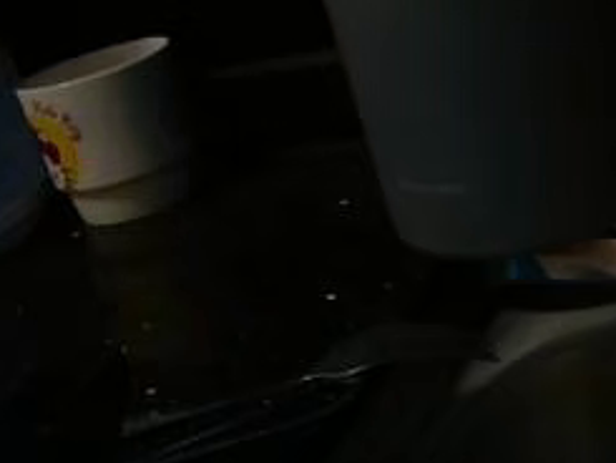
In reality, the small cup located at x=104, y=111 is 7.2 cm wide.
